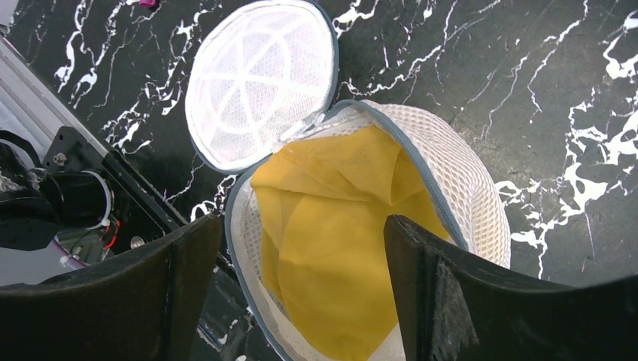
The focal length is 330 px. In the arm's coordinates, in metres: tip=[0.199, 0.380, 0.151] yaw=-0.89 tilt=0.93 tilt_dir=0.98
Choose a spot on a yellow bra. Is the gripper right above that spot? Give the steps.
Yellow bra: at (338, 226)
Spot straight below the gripper: (326, 214)
Gap right in the image ~ 0.006 m
Gap up in the image ~ -0.006 m
Image right, in the arm's axes = (cos(yaw), sin(yaw)) = (cos(-0.89), sin(-0.89)) = (0.629, -0.777)
Image up, in the arm's axes = (-sin(yaw), cos(yaw)) = (0.777, 0.629)
Move = gap right * image right + gap up * image up = 0.006 * (0.629, -0.777) + (-0.006) * (0.777, 0.629) = (-0.001, -0.008) m
Target = tip + move = (0.199, 0.380) + (-0.001, -0.008) = (0.198, 0.372) m
Distance to move = sqrt((-0.001)**2 + (-0.008)**2) = 0.008 m
Lined up (within 0.02 m)? 0.008 < 0.02, so yes
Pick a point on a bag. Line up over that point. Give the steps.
Bag: at (467, 188)
Spot straight below the gripper: (326, 214)
Gap right in the image ~ 0.071 m
Gap up in the image ~ 0.015 m
Image right, in the arm's axes = (cos(yaw), sin(yaw)) = (cos(-0.89), sin(-0.89)) = (0.629, -0.777)
Image up, in the arm's axes = (-sin(yaw), cos(yaw)) = (0.777, 0.629)
Move = gap right * image right + gap up * image up = 0.071 * (0.629, -0.777) + 0.015 * (0.777, 0.629) = (0.056, -0.046) m
Target = tip + move = (0.199, 0.380) + (0.056, -0.046) = (0.255, 0.334) m
Distance to move = sqrt(0.056**2 + (-0.046)**2) = 0.072 m
Lined up to begin with (within 0.02 m)? 0.072 >= 0.02, so no
